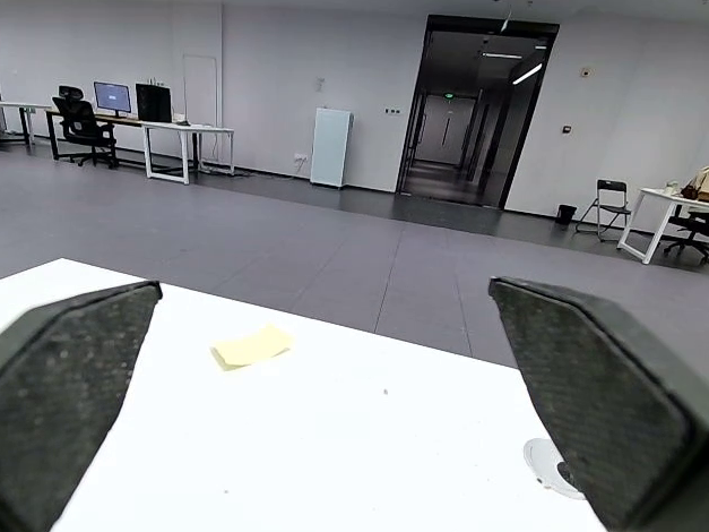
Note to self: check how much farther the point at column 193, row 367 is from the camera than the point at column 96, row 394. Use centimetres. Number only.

29.2

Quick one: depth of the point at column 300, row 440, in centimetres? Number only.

29.7

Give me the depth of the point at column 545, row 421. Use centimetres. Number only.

8.1

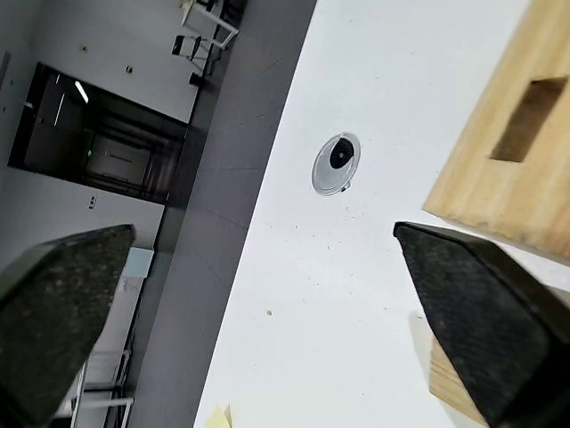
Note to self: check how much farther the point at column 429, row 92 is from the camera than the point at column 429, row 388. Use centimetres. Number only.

5.4

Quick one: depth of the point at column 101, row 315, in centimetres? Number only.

7.9

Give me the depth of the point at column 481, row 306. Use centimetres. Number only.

5.9

